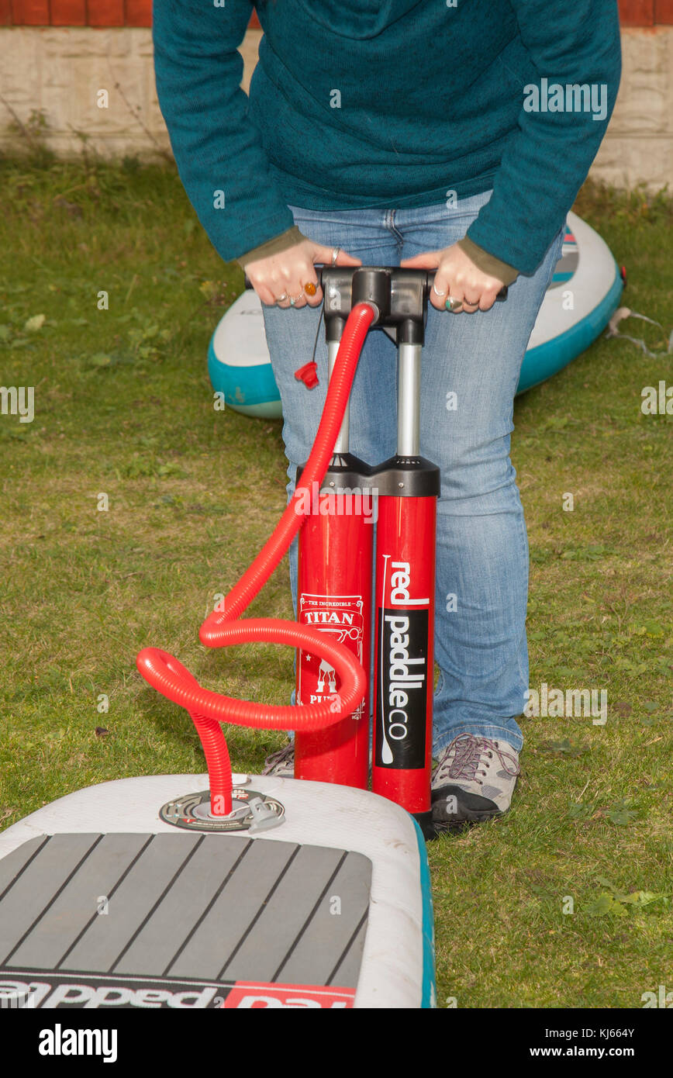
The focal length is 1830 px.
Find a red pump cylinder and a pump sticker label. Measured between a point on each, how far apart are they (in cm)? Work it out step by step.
Red pump cylinder: at (405, 652), depth ≈ 238.7 cm
Pump sticker label: at (402, 671), depth ≈ 239.2 cm
Difference in the image plane ≈ 2.5 cm
Depth difference = 239.2 - 238.7 = 0.5 cm
Distance = sqrt(difference in the image plane^2 + depth difference^2) = sqrt(2.5^2 + 0.5^2) = 2.5 cm
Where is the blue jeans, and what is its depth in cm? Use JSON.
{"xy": [444, 442], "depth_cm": 247.5}
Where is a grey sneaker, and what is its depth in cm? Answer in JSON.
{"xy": [474, 781], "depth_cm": 258.1}
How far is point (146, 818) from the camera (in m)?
2.189
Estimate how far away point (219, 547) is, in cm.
375.2
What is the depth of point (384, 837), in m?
2.158
